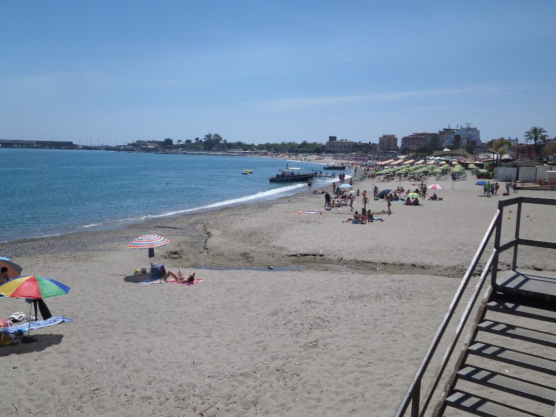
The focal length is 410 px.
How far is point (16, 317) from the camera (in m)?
9.156
